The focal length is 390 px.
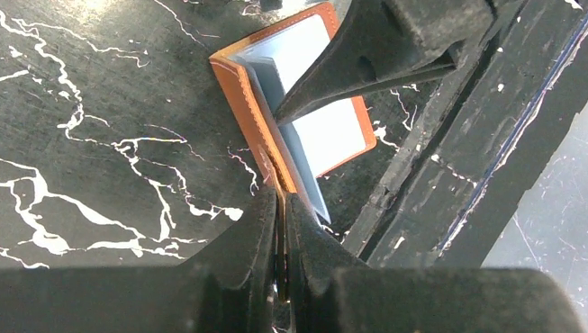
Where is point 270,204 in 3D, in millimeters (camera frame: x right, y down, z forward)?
(-8, 12, 124)

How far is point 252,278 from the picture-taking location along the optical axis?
0.214 ft

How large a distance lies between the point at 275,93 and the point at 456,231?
0.792 ft

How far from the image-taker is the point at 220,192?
25.4cm

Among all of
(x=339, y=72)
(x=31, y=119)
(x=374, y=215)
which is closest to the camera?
(x=339, y=72)

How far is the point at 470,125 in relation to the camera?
316mm

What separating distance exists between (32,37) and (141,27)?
5.3 cm

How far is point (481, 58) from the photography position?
11.78 inches

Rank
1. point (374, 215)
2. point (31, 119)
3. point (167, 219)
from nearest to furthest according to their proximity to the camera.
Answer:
point (31, 119)
point (167, 219)
point (374, 215)

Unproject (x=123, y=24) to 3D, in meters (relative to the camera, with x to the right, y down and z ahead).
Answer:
(-0.091, -0.076, 0.203)

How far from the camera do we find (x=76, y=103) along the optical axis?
207mm

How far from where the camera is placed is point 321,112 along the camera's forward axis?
0.24 meters

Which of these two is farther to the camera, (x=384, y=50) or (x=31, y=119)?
(x=31, y=119)

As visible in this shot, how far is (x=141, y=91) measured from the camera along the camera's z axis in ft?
0.71

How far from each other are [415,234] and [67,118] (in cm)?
27.2

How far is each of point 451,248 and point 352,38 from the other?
29.5 cm

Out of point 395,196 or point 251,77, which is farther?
point 395,196

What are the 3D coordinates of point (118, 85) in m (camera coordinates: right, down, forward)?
(-0.097, -0.045, 0.212)

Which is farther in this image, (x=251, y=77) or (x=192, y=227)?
(x=192, y=227)

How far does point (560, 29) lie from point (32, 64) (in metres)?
0.38

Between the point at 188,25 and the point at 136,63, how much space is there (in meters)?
0.04

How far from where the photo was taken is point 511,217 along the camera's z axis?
36.4 centimetres

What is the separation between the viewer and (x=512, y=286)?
0.03 meters
